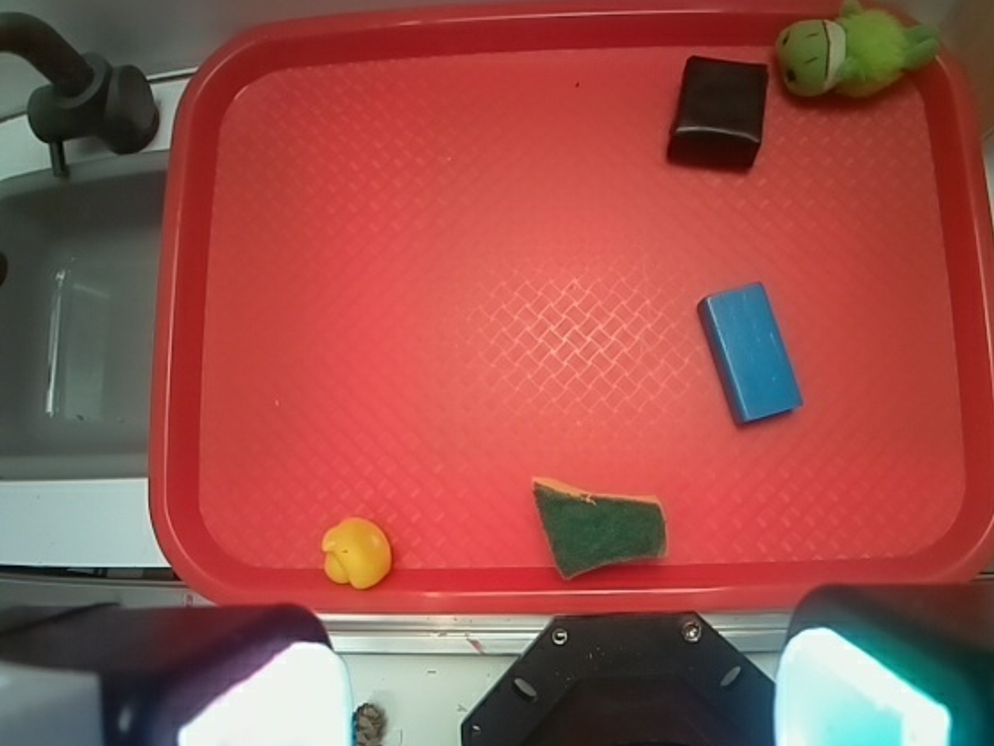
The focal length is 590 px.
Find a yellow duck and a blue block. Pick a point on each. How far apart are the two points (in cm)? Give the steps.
Yellow duck: pixel (360, 555), depth ≈ 26.8 cm
Blue block: pixel (741, 326), depth ≈ 28.0 cm
Gap in the image plane ≈ 20.8 cm
Depth gap = 28.0 - 26.8 = 1.2 cm
Total distance = √(gap in the image plane² + depth gap²) = √(20.8² + 1.2²) = 20.8 cm
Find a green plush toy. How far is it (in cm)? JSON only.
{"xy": [855, 54], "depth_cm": 28.3}
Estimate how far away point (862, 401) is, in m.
0.29
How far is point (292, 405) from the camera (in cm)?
30.2
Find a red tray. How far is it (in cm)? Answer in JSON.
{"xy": [442, 258], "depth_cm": 30.6}
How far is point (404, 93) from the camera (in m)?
0.32
